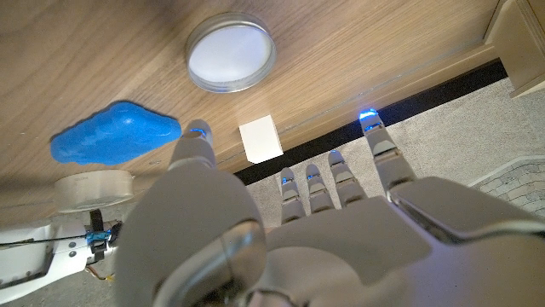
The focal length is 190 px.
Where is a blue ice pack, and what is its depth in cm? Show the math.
Position in the image: (128, 130)
Edge pixels: (57, 160), (160, 115)
Size in the image = sqrt((160 - 57)**2 + (160 - 115)**2) = 112 px
Physical size ~ 13.2 cm
Distance from the camera = focal length * physical size / size in the image = 190 * 13.2 / 112 = 22.4 cm
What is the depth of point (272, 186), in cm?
74.7
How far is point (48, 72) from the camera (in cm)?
14.7
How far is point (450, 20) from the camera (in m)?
0.25
